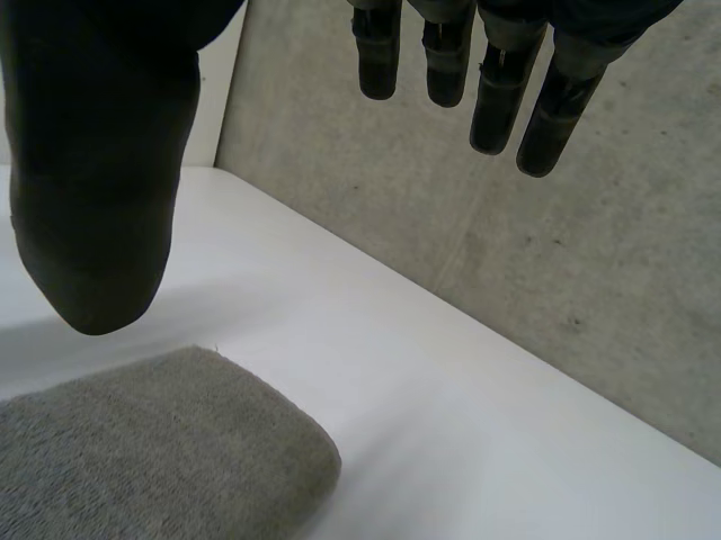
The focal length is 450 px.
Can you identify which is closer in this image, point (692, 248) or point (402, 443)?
point (402, 443)

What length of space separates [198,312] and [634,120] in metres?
0.575

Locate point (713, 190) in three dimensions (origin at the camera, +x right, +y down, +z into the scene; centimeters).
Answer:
(42.2, -9.0, 52.0)

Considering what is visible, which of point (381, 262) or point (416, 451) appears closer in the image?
point (416, 451)

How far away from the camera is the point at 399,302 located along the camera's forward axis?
2.208ft

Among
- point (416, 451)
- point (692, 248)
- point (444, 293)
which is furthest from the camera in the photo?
point (444, 293)

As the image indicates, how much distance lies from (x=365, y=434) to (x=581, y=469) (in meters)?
0.245

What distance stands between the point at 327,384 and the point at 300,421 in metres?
0.091

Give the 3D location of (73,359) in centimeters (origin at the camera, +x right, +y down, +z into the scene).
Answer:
(-24.2, 8.0, 37.6)

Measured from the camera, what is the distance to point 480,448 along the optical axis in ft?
1.461

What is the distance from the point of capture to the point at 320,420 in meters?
0.410

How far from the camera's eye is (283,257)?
68.0cm

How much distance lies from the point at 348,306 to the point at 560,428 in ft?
0.985

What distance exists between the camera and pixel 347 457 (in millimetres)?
382

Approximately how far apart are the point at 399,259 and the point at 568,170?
0.299m

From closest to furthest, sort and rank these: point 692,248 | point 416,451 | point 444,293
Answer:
point 416,451 < point 692,248 < point 444,293

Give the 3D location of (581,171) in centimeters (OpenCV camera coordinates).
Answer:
(30.3, -12.8, 59.4)

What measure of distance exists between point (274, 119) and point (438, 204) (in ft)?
1.267

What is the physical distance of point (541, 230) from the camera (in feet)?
2.085

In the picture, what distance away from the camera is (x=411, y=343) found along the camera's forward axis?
57.9 cm

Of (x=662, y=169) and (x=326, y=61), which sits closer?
(x=662, y=169)

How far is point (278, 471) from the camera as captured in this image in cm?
31.8

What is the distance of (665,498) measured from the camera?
46.9 centimetres
